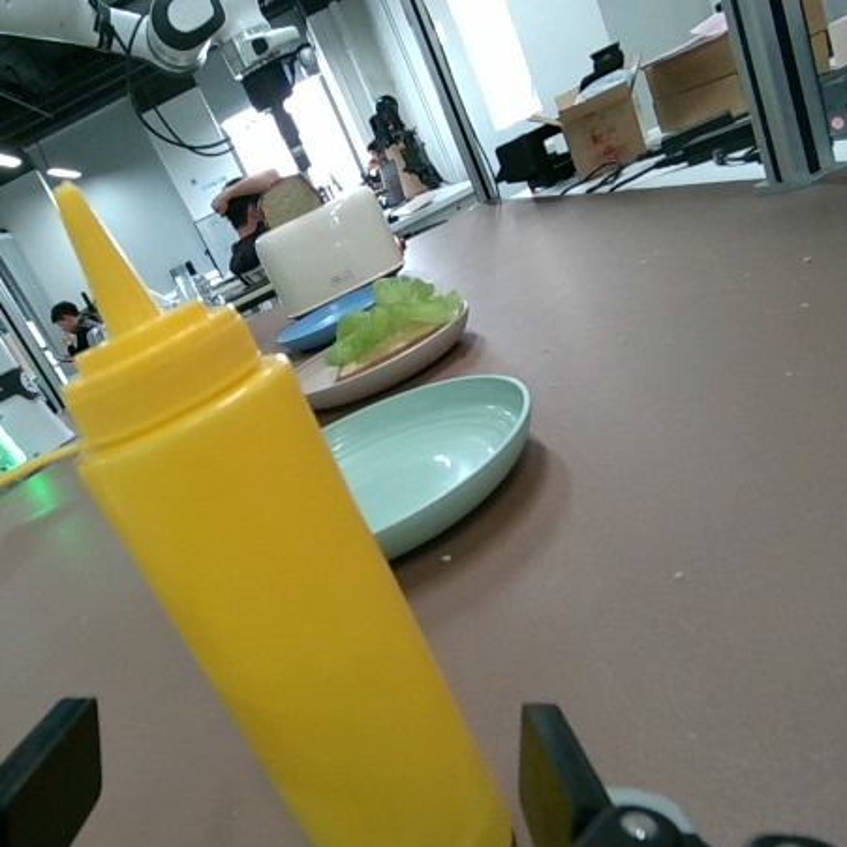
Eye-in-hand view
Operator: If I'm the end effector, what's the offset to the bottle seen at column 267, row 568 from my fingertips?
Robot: 0.008 m left, 0.041 m up, 0.023 m back.
